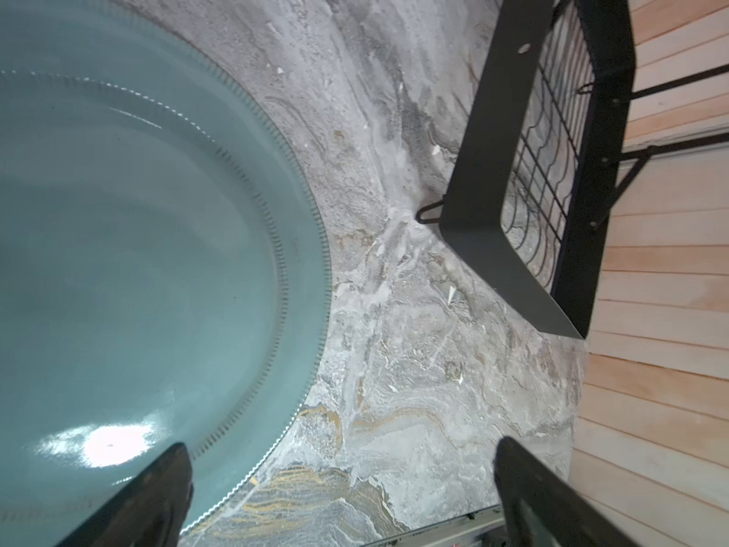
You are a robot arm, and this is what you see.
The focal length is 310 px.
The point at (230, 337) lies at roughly 172 millimeters from the camera.
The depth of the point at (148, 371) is 145 millimeters.
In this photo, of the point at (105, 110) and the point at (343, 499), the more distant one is the point at (343, 499).
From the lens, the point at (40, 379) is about 119 millimeters away.
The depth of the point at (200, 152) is 158 millimeters.
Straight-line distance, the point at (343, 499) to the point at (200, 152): 251 millimeters.
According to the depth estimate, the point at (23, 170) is 114 millimeters from the camera.
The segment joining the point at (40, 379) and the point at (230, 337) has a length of 80 millimeters.
